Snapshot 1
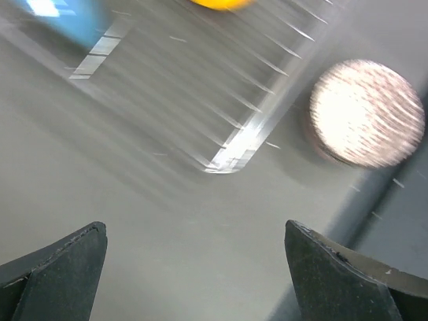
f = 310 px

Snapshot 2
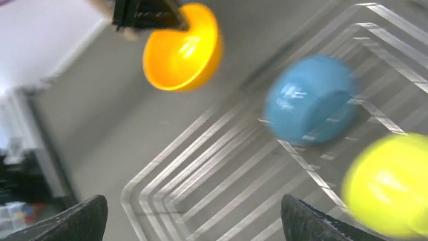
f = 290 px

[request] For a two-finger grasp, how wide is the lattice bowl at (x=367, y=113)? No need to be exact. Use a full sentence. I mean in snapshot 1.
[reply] The breadth of the lattice bowl at (x=367, y=113) is about 0.12 metres.
